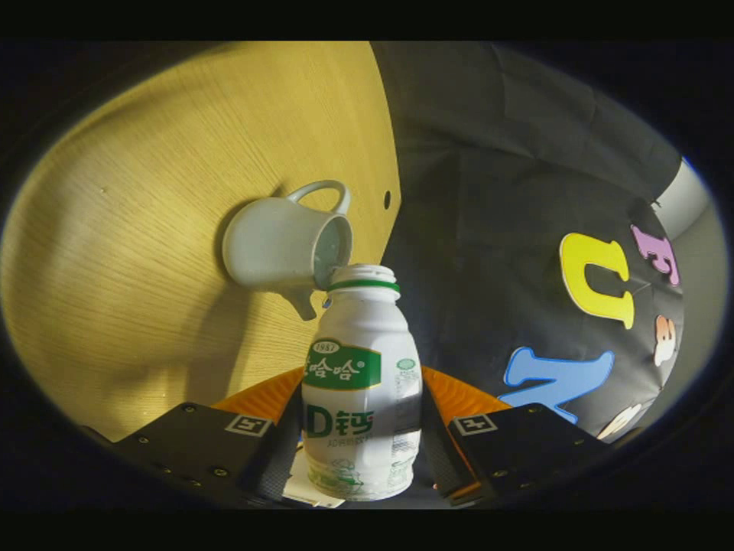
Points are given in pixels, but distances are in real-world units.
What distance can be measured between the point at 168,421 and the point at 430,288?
0.685 m

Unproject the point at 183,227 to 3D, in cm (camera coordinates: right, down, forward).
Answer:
(-10.1, -3.4, 11.2)

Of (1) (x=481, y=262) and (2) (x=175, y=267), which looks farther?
(1) (x=481, y=262)

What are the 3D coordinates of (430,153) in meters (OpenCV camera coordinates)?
(0.231, -0.485, 0.768)

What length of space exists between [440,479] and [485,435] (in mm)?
29

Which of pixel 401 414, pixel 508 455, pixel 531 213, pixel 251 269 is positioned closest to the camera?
pixel 508 455

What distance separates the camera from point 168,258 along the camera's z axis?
105mm

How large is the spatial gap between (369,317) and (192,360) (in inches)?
4.84

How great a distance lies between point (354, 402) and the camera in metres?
0.090

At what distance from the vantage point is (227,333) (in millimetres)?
161

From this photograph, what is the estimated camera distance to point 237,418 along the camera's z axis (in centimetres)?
6.7

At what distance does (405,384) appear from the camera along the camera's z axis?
0.332 ft

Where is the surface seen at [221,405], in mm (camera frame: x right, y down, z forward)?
(-61, 61, 79)

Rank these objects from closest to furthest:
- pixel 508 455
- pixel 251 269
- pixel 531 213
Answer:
pixel 508 455 < pixel 251 269 < pixel 531 213

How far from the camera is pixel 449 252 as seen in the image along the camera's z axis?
0.742 m

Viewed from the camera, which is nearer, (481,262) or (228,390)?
(228,390)

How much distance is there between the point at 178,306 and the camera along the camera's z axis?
11.5cm

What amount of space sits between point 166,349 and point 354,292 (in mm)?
117

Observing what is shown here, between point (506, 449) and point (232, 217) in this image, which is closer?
point (506, 449)

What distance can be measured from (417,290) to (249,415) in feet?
2.146

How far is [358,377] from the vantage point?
0.095 m

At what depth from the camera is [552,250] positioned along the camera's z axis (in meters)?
0.648
